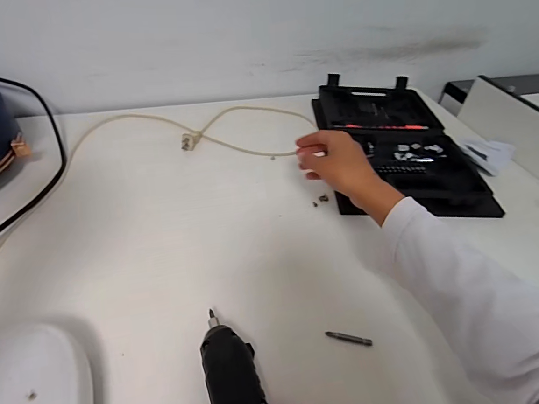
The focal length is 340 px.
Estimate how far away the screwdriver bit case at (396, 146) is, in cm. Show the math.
Edge pixels: (327, 75), (504, 214)
Real size ~ 40.2 cm
Size in pixels = sqrt((504 - 327)**2 + (214 - 75)**2) = 225 px
Distance from the camera = focal length * real size / size in pixels = 340 * 40.2 / 225 = 60.7 cm
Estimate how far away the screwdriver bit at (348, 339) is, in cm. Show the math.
Edge pixels: (324, 333), (372, 343)
Real size ~ 5.1 cm
Size in pixels = sqrt((372 - 324)**2 + (343 - 333)**2) = 49 px
Distance from the camera = focal length * real size / size in pixels = 340 * 5.1 / 49 = 35.4 cm
